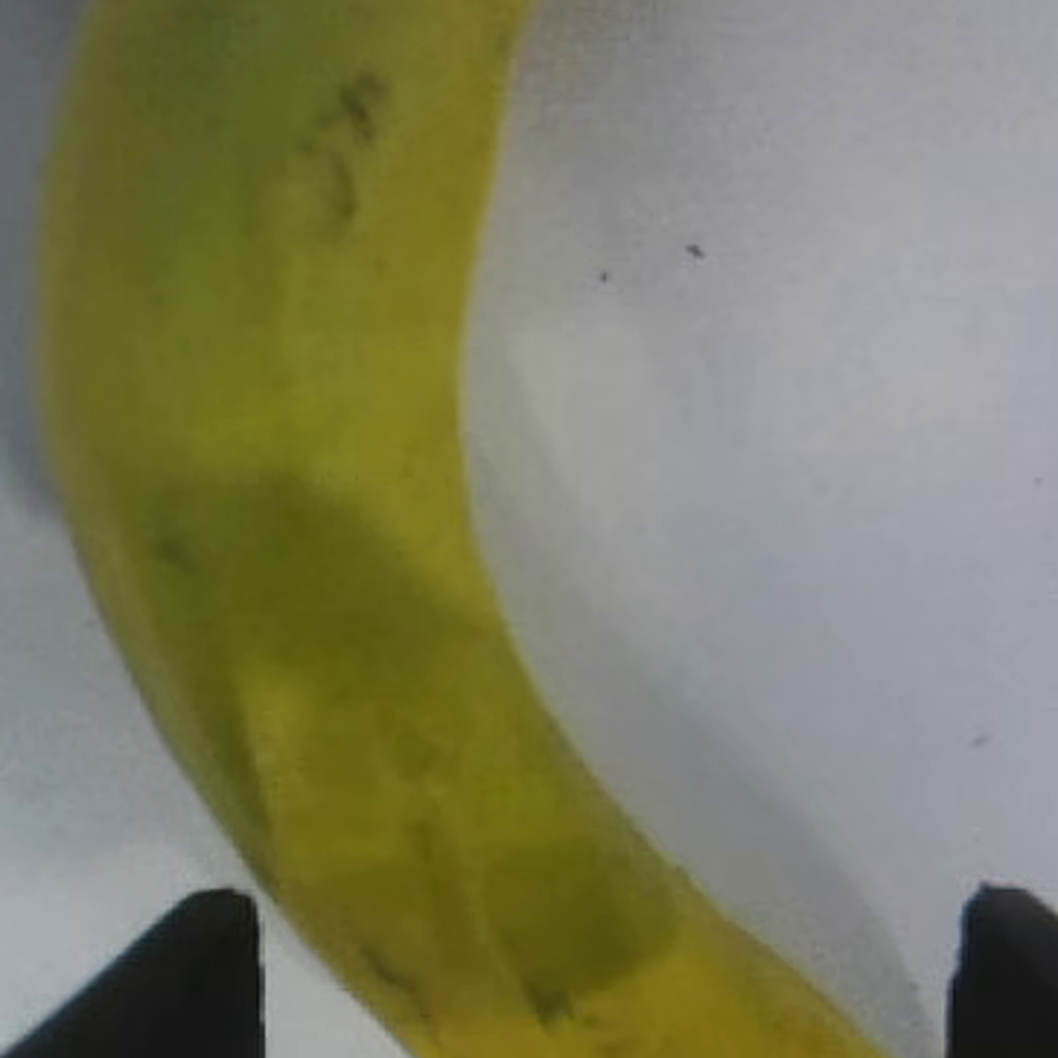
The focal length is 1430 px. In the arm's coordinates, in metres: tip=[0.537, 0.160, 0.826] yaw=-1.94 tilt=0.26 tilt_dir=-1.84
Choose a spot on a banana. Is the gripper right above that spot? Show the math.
Banana: pixel (269, 182)
Where the gripper would land: (580, 926)
Error right in the image ≈ -0.023 m
Error up in the image ≈ 0.065 m
Image right, in the arm's axes = (cos(yaw), sin(yaw)) = (cos(-1.94), sin(-1.94)) = (-0.361, -0.933)
Image up, in the arm's axes = (-sin(yaw), cos(yaw)) = (0.933, -0.361)
Move = error right × image right + error up × image up = -0.023 × (-0.361, -0.933) + 0.065 × (0.933, -0.361) = (0.069, -0.002) m
New position = tip + move = (0.537, 0.160) + (0.069, -0.002) = (0.606, 0.158) m
Distance to move = √(0.069² + (-0.002)²) = 0.069 m
Lined up (within 0.02 m)? 0.069 ≥ 0.02, so no
